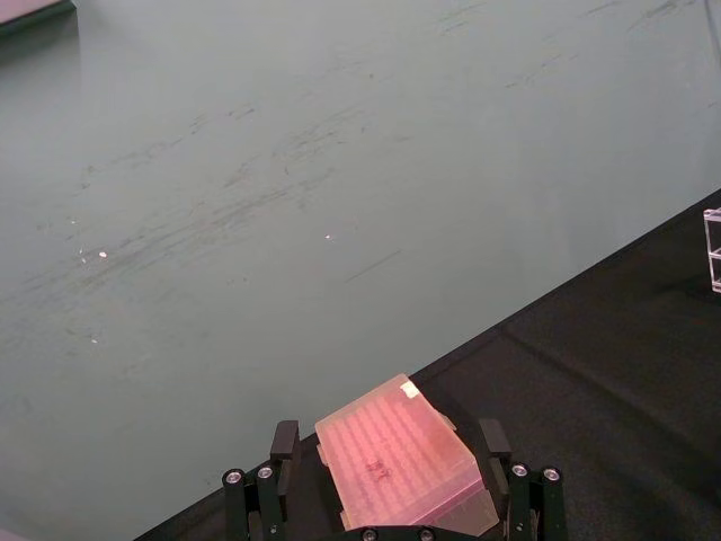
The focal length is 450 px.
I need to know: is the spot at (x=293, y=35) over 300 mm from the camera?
Yes.
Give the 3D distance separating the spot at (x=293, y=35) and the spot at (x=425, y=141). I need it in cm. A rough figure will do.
Around 26 cm.
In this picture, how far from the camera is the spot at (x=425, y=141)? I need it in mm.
Around 748 mm.
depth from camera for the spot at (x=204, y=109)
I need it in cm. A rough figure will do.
Around 63 cm.
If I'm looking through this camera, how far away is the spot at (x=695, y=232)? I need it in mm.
Around 449 mm.
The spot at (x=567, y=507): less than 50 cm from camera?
Yes.
